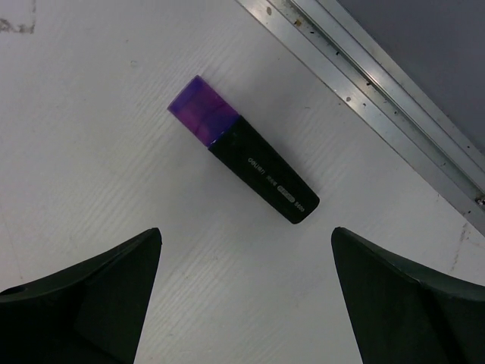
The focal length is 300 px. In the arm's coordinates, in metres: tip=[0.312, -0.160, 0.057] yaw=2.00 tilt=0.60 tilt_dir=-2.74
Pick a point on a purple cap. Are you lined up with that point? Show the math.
Purple cap: at (198, 106)
Where the gripper would land if lowered vertically: (245, 193)
Error right in the picture ≈ -0.025 m
Error up in the picture ≈ 0.056 m
Picture right, in the arm's axes = (cos(yaw), sin(yaw)) = (cos(2.00), sin(2.00)) = (-0.416, 0.909)
Picture up, in the arm's axes = (-sin(yaw), cos(yaw)) = (-0.909, -0.416)
Move = error right * picture right + error up * picture up = -0.025 * (-0.416, 0.909) + 0.056 * (-0.909, -0.416) = (-0.041, -0.046) m
New position = tip + move = (0.312, -0.160) + (-0.041, -0.046) = (0.271, -0.206) m
Length of the move = sqrt((-0.041)^2 + (-0.046)^2) = 0.062 m
Lined up (within 0.02 m)? 0.062 >= 0.02, so no
